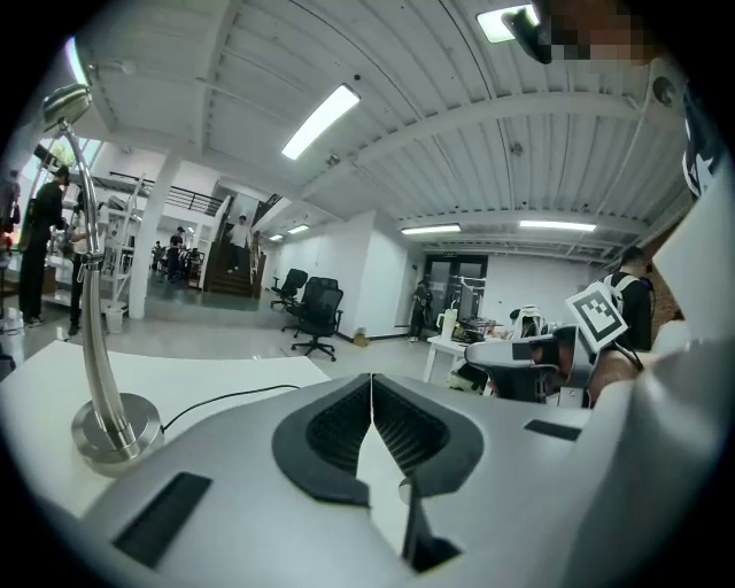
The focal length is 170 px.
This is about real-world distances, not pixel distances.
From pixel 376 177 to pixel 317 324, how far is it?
2430mm

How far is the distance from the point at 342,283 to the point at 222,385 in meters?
3.43

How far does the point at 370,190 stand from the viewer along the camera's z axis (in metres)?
2.78

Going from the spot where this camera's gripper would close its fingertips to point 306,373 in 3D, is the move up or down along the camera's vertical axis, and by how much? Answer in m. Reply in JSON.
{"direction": "down", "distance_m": 0.184}

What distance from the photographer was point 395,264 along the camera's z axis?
4041 mm

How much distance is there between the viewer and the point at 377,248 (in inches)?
139.54

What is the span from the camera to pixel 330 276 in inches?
158.41

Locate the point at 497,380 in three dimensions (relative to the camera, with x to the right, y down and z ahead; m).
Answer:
(0.157, 0.108, 0.168)

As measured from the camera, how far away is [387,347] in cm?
347.3

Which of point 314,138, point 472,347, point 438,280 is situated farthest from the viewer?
point 438,280

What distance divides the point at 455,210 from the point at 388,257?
1691 mm

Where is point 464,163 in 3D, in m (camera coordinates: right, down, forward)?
(1.224, -1.637, 1.740)

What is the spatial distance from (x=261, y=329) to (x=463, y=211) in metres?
4.25

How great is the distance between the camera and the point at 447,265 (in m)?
4.72

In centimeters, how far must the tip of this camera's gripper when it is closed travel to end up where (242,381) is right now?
41.0

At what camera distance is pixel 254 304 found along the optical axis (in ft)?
12.84

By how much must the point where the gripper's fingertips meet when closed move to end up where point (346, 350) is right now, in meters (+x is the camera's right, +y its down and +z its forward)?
(-0.377, 0.938, 2.720)

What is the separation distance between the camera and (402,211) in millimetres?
3369

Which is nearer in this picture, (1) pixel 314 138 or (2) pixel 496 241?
(1) pixel 314 138

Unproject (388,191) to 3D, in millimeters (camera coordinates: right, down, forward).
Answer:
(360, -1768, 2773)

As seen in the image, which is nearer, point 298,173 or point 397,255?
point 298,173

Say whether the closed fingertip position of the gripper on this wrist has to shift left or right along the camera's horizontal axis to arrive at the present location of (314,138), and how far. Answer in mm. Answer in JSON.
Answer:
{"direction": "left", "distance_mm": 545}

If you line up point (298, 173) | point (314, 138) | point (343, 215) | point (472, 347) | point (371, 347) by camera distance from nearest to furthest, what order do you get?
point (472, 347) → point (314, 138) → point (298, 173) → point (371, 347) → point (343, 215)

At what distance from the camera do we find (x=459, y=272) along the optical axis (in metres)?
4.43

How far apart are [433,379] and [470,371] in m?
0.81

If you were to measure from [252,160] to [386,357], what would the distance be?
4.08 meters

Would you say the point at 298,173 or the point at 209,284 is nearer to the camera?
the point at 298,173
